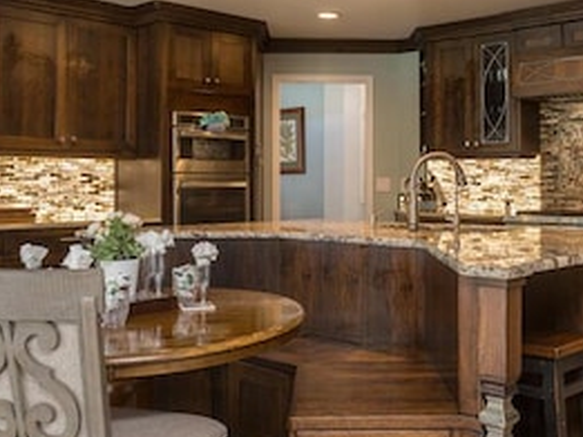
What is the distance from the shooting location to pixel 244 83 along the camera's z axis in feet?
19.6

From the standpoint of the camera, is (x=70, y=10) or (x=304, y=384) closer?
(x=304, y=384)

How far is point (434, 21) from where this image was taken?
591 cm

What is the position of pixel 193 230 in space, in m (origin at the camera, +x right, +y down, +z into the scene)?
(-0.45, 0.05, 3.56)

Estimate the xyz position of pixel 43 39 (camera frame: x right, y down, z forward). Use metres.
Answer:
(-1.66, -1.23, 5.23)

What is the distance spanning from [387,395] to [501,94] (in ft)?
12.7

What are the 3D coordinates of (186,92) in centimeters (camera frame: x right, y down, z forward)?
(-76, -94, 560)

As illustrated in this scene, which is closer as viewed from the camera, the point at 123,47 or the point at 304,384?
the point at 304,384

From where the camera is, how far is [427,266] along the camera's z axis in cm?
286

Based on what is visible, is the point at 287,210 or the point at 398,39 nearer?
the point at 398,39

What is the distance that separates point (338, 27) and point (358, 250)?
353cm

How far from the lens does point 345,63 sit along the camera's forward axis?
21.9 feet

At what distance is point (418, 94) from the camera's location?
6.50m

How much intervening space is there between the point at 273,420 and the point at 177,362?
43.9 inches

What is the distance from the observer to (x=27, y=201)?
5.50m

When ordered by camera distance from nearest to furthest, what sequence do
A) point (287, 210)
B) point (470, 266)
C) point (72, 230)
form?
1. point (470, 266)
2. point (72, 230)
3. point (287, 210)

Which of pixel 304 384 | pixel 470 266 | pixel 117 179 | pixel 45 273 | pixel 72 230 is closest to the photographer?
pixel 45 273

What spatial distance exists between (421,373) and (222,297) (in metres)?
0.77

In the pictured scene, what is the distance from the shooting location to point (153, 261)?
113 inches

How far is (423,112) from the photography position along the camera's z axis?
6309mm

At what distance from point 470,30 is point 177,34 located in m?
2.29

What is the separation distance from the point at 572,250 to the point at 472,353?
0.55 meters

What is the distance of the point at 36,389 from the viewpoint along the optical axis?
1.81 metres
